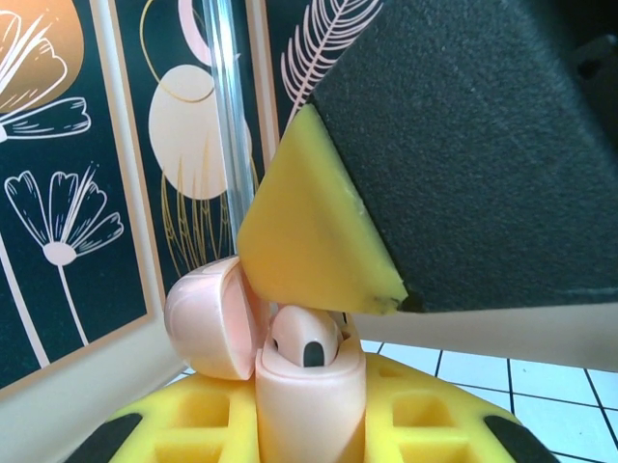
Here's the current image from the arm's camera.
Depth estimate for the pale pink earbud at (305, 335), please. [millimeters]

Depth: 69 mm.

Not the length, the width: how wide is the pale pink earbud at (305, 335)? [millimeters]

My estimate is 13 mm.

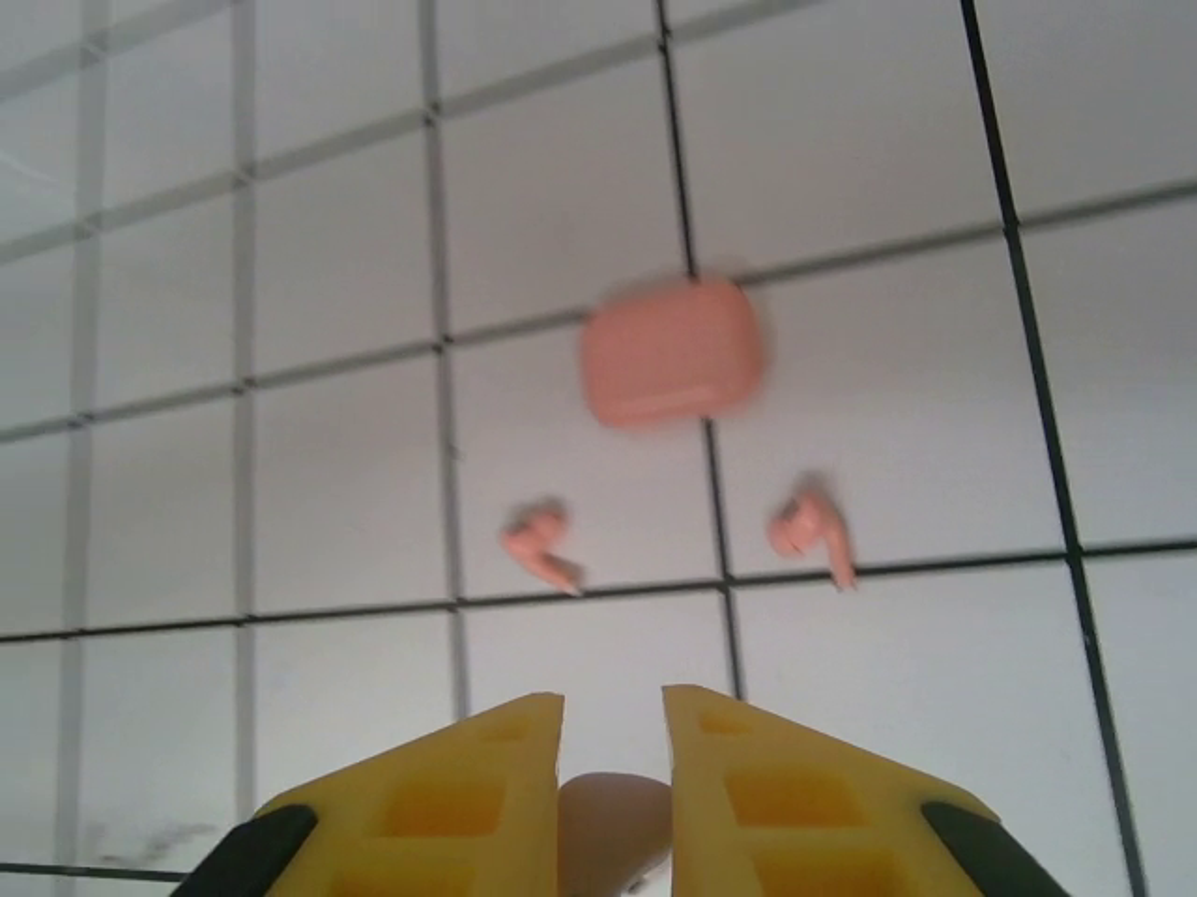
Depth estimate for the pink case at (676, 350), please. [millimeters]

Depth: 234 mm.

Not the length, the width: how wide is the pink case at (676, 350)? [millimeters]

My estimate is 58 mm.

